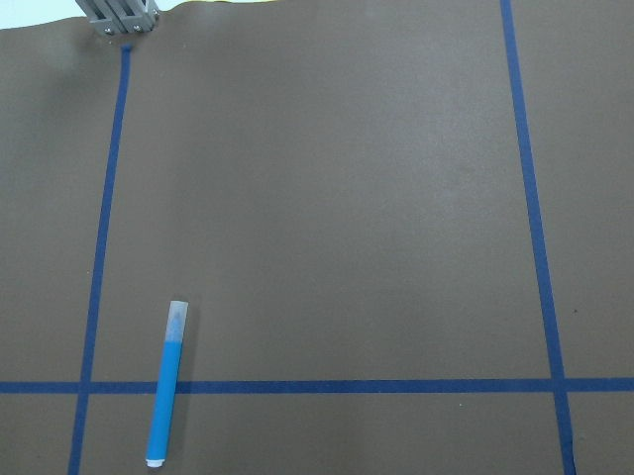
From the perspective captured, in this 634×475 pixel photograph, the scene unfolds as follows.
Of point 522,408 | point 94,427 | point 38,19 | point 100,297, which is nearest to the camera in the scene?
point 522,408

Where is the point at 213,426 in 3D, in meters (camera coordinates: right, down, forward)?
(-0.086, 0.158, 0.378)

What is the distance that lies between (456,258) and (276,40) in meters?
0.293

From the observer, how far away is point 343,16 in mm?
481

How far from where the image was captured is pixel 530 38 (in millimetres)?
446

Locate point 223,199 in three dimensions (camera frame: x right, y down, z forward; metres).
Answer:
(-0.090, -0.035, 0.438)

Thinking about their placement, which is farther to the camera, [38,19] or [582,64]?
[38,19]

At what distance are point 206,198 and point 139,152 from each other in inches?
3.62

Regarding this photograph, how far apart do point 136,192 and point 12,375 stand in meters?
0.199

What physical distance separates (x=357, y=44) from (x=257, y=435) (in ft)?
1.260

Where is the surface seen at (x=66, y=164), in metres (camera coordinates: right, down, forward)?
(-0.258, -0.073, 0.470)

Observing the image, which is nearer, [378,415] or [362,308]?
[378,415]

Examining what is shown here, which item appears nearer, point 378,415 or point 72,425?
point 378,415

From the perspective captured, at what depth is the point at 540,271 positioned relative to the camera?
1.253 feet

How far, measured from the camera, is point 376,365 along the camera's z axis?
0.376 metres

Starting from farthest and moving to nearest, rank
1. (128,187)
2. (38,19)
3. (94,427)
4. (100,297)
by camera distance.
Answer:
(38,19) → (128,187) → (100,297) → (94,427)

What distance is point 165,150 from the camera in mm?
461

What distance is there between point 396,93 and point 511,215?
16.0 centimetres

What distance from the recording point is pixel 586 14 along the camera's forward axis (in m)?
0.446

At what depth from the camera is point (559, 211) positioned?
394 mm

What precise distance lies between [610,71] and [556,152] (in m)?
0.101

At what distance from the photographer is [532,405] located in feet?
1.160

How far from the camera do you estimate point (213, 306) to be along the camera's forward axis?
40.8cm
